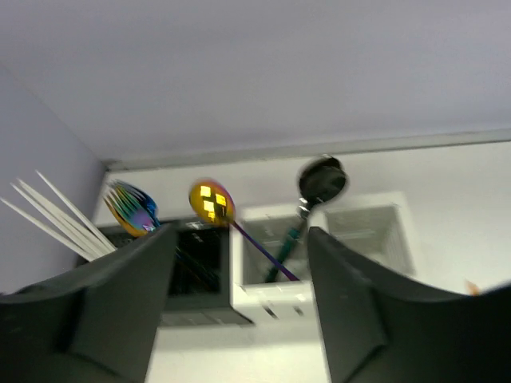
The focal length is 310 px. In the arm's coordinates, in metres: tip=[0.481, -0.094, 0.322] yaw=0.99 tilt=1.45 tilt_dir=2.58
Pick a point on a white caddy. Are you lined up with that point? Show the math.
White caddy: at (271, 299)
Spot straight below the gripper: (289, 334)
Gap right in the picture ≈ -0.006 m
Gap up in the picture ≈ 0.011 m
Picture right, in the arm's axes = (cos(yaw), sin(yaw)) = (cos(0.99), sin(0.99)) = (0.549, 0.836)
Picture up, in the arm's axes = (-sin(yaw), cos(yaw)) = (-0.836, 0.549)
Move = gap right · picture right + gap up · picture up = -0.006 · (0.549, 0.836) + 0.011 · (-0.836, 0.549) = (-0.012, 0.001) m
New position = tip + move = (0.481, -0.094) + (-0.012, 0.001) = (0.469, -0.093) m
Distance to move = √((-0.012)² + 0.001²) = 0.012 m
Lined up (within 0.02 m)? 0.012 < 0.02, so yes
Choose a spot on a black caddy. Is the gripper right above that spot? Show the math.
Black caddy: at (196, 302)
Spot straight below the gripper: (289, 334)
Gap right in the picture ≈ -0.082 m
Gap up in the picture ≈ 0.012 m
Picture right, in the arm's axes = (cos(yaw), sin(yaw)) = (cos(0.99), sin(0.99)) = (0.549, 0.836)
Picture up, in the arm's axes = (-sin(yaw), cos(yaw)) = (-0.836, 0.549)
Move = gap right · picture right + gap up · picture up = -0.082 · (0.549, 0.836) + 0.012 · (-0.836, 0.549) = (-0.055, -0.062) m
New position = tip + move = (0.481, -0.094) + (-0.055, -0.062) = (0.426, -0.156) m
Distance to move = √((-0.055)² + (-0.062)²) = 0.083 m
Lined up (within 0.02 m)? 0.083 ≥ 0.02, so no
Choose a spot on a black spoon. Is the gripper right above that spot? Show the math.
Black spoon: at (322, 179)
Spot straight below the gripper: (289, 334)
Gap right in the picture ≈ 0.052 m
Gap up in the picture ≈ 0.106 m
Picture right, in the arm's axes = (cos(yaw), sin(yaw)) = (cos(0.99), sin(0.99)) = (0.549, 0.836)
Picture up, in the arm's axes = (-sin(yaw), cos(yaw)) = (-0.836, 0.549)
Move = gap right · picture right + gap up · picture up = 0.052 · (0.549, 0.836) + 0.106 · (-0.836, 0.549) = (-0.060, 0.102) m
New position = tip + move = (0.481, -0.094) + (-0.060, 0.102) = (0.421, 0.008) m
Distance to move = √((-0.060)² + 0.102²) = 0.118 m
Lined up (within 0.02 m)? 0.118 ≥ 0.02, so no
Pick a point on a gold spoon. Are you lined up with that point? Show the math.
Gold spoon: at (211, 201)
Spot straight below the gripper: (289, 334)
Gap right in the picture ≈ -0.054 m
Gap up in the picture ≈ 0.090 m
Picture right, in the arm's axes = (cos(yaw), sin(yaw)) = (cos(0.99), sin(0.99)) = (0.549, 0.836)
Picture up, in the arm's axes = (-sin(yaw), cos(yaw)) = (-0.836, 0.549)
Move = gap right · picture right + gap up · picture up = -0.054 · (0.549, 0.836) + 0.090 · (-0.836, 0.549) = (-0.105, 0.004) m
New position = tip + move = (0.481, -0.094) + (-0.105, 0.004) = (0.376, -0.090) m
Distance to move = √((-0.105)² + 0.004²) = 0.105 m
Lined up (within 0.02 m)? 0.105 ≥ 0.02, so no
